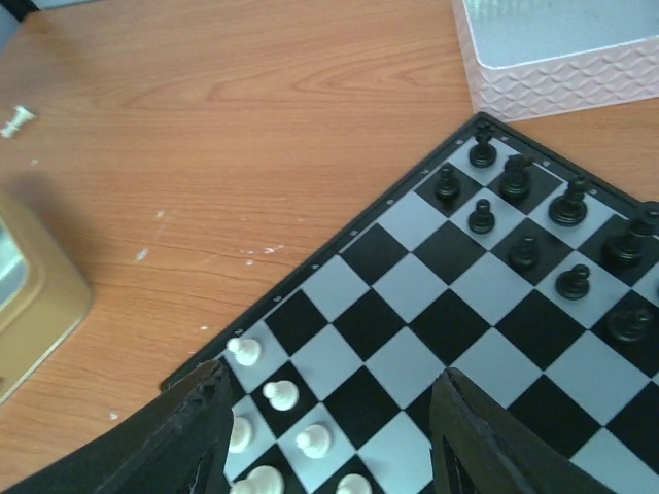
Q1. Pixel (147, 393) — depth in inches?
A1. Approximately 10.6 inches.

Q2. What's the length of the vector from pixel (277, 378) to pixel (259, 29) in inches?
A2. Approximately 14.4 inches.

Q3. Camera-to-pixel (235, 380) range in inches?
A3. Approximately 9.4 inches.

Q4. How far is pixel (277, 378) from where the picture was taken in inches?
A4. Approximately 9.2 inches.

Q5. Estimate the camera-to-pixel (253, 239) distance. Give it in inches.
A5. Approximately 11.9 inches.

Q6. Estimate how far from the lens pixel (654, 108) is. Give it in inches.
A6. Approximately 10.2 inches.

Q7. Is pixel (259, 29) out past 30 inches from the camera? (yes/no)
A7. No.

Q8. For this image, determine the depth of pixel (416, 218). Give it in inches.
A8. Approximately 10.0 inches.

